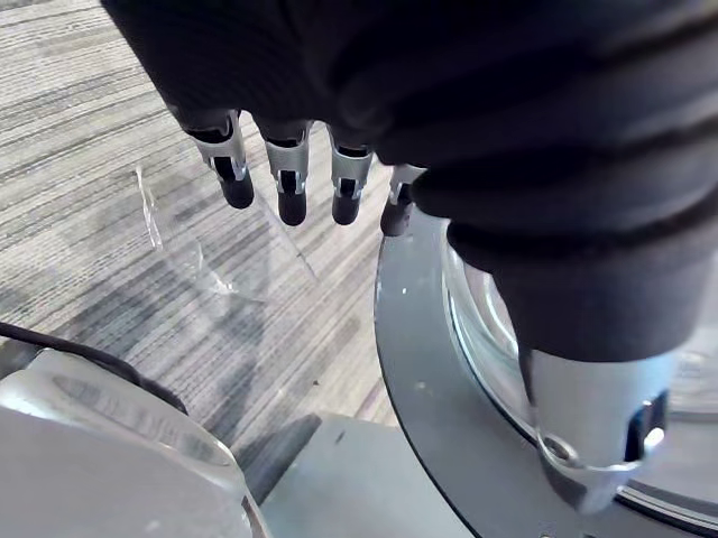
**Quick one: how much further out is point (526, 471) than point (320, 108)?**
around 0.044 meters

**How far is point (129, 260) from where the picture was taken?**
around 0.385 meters

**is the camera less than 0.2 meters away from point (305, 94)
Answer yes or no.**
yes

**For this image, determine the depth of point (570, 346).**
around 0.066 meters

